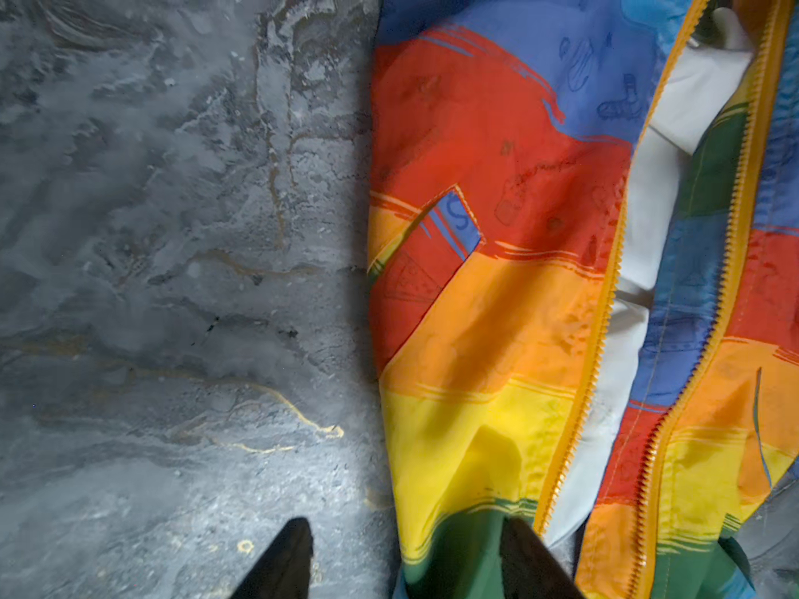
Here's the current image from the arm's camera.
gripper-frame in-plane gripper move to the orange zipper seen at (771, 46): 187 mm to the right / 118 mm up.
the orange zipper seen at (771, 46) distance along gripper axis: 169 mm.
